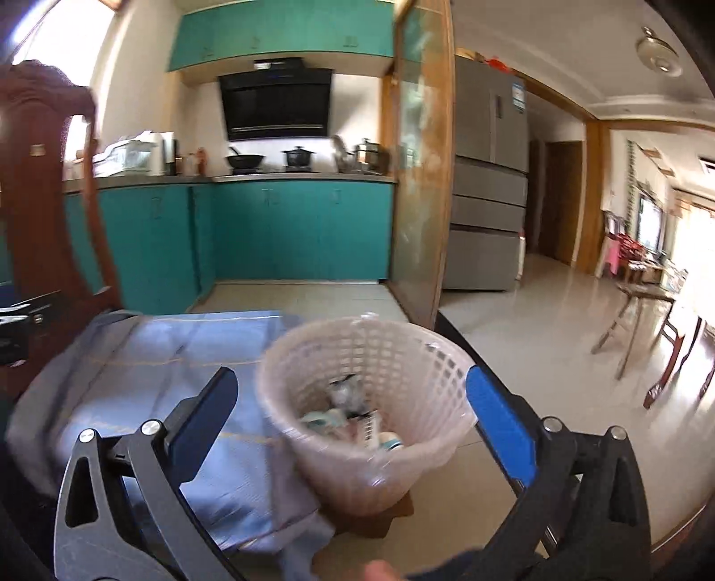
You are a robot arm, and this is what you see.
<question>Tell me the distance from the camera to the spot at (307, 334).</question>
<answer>~40.8 cm</answer>
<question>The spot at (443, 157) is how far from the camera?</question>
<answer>~108.1 cm</answer>
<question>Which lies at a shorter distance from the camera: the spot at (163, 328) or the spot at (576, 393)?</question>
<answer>The spot at (163, 328)</answer>
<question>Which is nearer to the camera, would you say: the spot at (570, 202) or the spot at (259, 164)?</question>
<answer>The spot at (259, 164)</answer>
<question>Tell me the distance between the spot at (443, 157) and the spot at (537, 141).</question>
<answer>~437.5 cm</answer>
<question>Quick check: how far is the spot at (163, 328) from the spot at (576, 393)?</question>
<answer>~155.8 cm</answer>
